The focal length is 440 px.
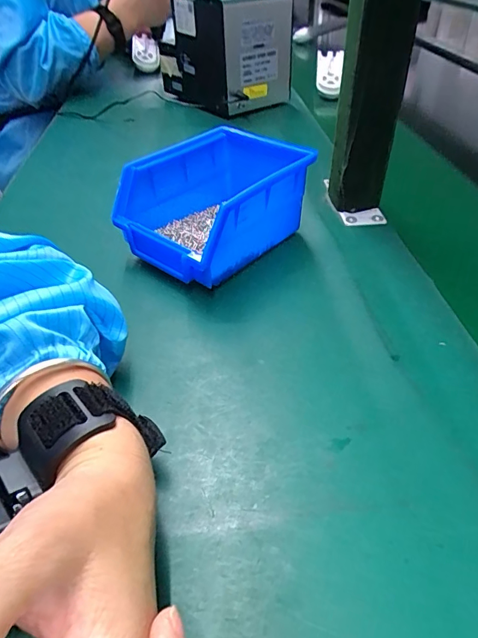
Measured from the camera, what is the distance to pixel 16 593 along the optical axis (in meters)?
0.113

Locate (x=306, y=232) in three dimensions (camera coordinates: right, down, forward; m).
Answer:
(0.063, -0.080, 0.406)

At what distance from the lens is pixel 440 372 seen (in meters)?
0.275

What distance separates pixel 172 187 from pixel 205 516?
10.91 inches

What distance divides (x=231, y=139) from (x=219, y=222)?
136 mm

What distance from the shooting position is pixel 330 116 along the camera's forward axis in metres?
0.747

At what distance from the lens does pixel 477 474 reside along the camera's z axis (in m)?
0.224

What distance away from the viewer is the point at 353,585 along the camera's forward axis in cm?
18.8

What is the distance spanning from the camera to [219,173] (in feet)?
1.363

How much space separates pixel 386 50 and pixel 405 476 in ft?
1.083

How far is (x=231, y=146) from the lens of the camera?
1.342ft

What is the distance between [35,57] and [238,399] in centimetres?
68.2

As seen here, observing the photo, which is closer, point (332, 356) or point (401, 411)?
point (401, 411)

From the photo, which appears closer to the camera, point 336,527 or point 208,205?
point 336,527

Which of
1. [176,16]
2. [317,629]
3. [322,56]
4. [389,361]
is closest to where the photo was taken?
[317,629]

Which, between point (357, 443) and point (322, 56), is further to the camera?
point (322, 56)

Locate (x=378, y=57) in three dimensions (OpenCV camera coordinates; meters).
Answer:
(0.121, -0.224, 0.375)

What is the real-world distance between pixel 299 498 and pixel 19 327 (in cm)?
16.1

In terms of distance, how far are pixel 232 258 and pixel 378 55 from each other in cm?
21.8

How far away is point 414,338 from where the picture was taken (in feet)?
0.986

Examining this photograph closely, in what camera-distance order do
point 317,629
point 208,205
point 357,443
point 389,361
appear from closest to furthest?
point 317,629 < point 357,443 < point 389,361 < point 208,205

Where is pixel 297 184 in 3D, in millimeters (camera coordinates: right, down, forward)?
(50, -115, 374)

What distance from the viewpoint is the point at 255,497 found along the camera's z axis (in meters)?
0.220
